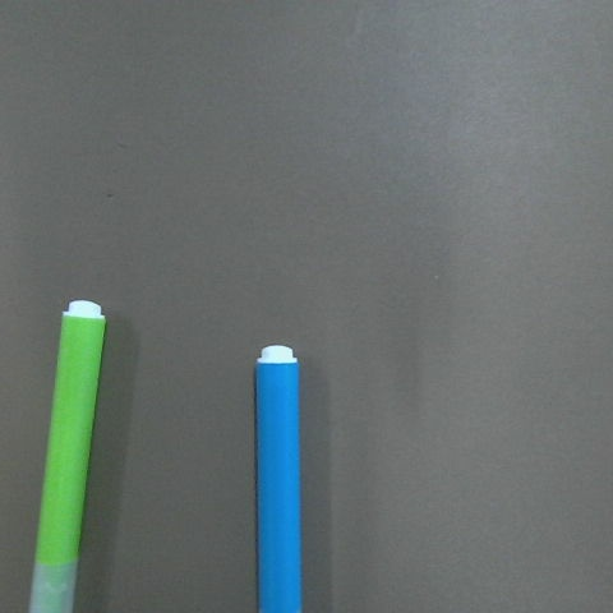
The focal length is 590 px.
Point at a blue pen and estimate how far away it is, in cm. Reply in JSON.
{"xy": [277, 367], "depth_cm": 20.0}
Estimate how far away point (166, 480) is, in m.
0.210
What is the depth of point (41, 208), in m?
0.214
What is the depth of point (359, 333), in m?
0.213
